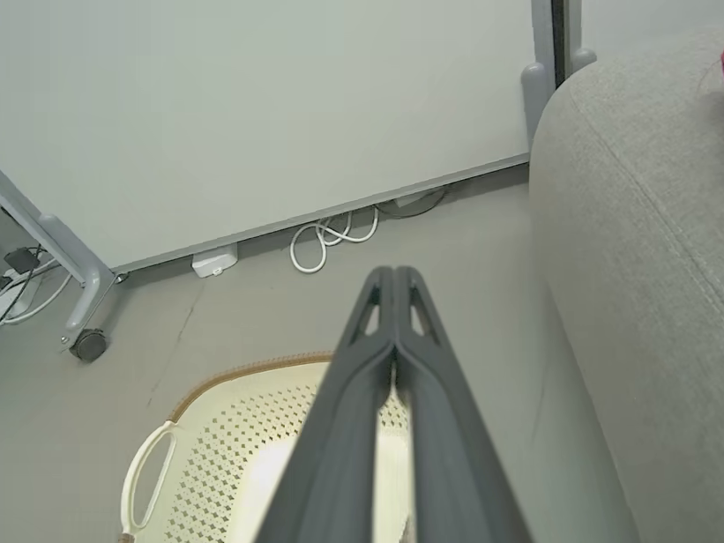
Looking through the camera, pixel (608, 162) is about 11.7 inches away.
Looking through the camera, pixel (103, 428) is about 29.4 inches away.
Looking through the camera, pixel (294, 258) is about 35.4 inches away.
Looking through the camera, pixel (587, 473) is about 17.8 inches away.
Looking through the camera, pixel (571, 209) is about 13.4 inches away.
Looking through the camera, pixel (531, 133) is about 28.7 inches away.
